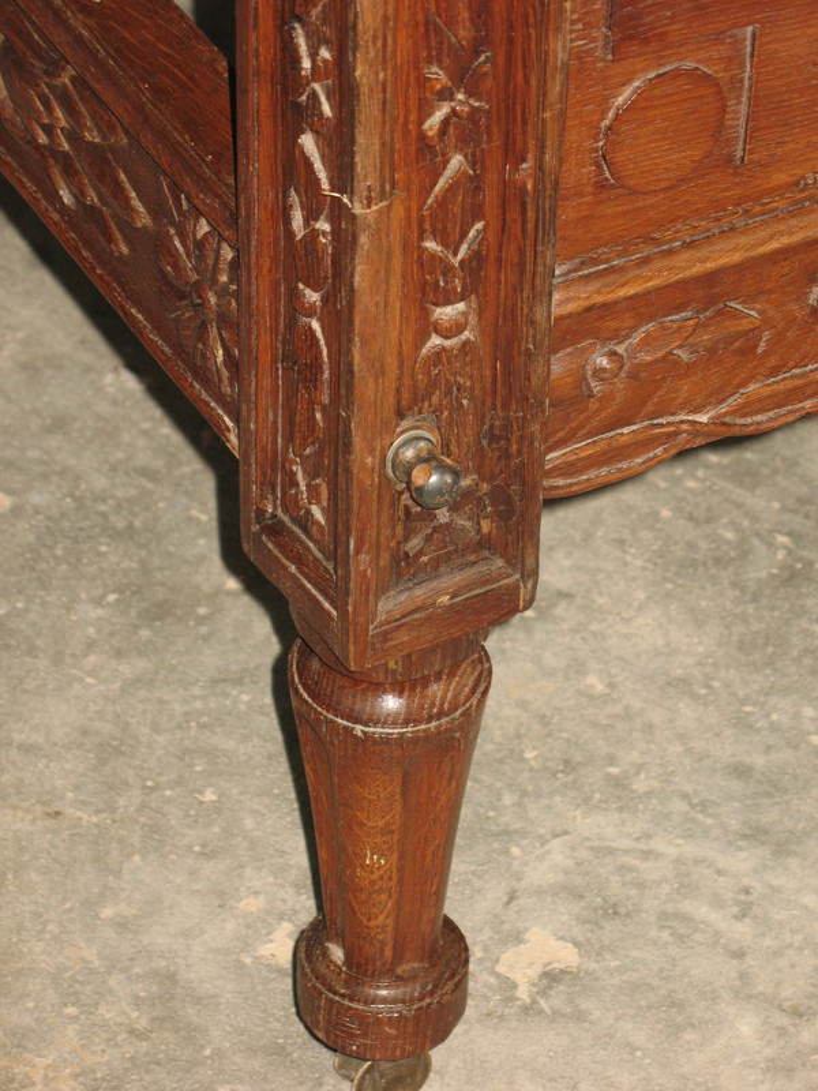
How much jaw opening does the metal knob require?
Answer:
2.0 cm
Along whichever side is longest, how long is the carved oval medallion?
A: 2.9 cm
B: 1.5 cm
C: 5.8 cm
Answer:
C
Where along the depth axis is the metal knob, counting from the camera?
A: 51.9 cm
B: 104.1 cm
Answer:
B
closer one? the turned wooden leg seen at (383, 850) / the carved oval medallion
A: the turned wooden leg
B: the carved oval medallion
Answer:
B
